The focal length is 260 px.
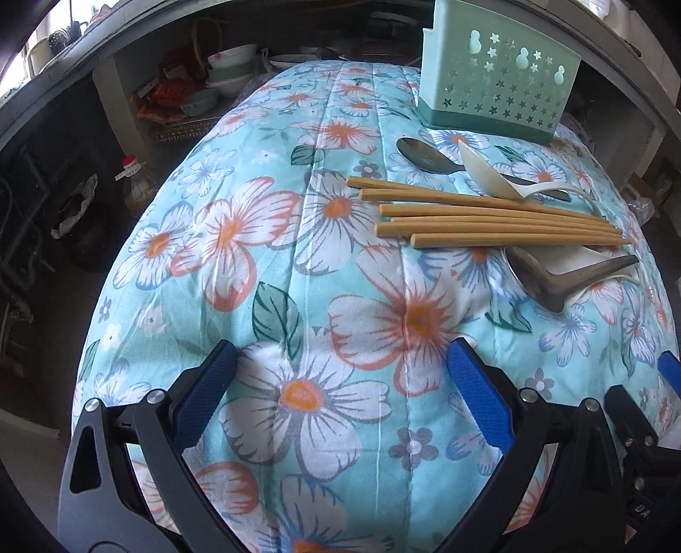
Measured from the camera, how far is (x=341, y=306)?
101 mm

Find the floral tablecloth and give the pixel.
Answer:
[297,264]

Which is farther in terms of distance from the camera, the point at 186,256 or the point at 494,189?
the point at 494,189

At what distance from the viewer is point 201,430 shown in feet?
0.211

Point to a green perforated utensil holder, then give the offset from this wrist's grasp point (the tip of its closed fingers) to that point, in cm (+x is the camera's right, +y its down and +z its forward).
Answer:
(493, 76), offset (14.6, -22.0, 3.5)

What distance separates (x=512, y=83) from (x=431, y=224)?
211 millimetres

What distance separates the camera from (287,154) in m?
0.160

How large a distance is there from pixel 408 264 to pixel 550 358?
8.7 centimetres

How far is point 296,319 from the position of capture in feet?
0.322

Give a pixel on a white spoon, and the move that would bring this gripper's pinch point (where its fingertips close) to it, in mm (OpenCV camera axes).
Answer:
(489, 179), offset (92, -92, 6)

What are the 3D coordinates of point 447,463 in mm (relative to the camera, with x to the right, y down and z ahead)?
(37, 67, 67)

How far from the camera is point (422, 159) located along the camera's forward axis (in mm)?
176

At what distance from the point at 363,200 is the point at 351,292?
0.057 meters

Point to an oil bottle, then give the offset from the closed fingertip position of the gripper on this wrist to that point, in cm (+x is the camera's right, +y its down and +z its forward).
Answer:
(136, 187), offset (-58.3, -27.1, 41.2)

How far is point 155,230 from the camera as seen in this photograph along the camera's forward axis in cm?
13.6

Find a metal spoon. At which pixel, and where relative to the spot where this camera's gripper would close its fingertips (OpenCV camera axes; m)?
(425, 155), offset (0.065, -0.124, 0.050)

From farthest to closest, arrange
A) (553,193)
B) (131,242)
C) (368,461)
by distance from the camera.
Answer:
(553,193) > (131,242) > (368,461)

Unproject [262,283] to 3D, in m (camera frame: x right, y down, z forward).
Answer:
(-0.033, 0.005, 0.106)

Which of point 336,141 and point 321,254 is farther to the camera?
point 336,141

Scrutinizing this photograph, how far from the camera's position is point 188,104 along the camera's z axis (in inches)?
19.23

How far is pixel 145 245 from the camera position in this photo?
0.128 meters

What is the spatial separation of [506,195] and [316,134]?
5.65 inches
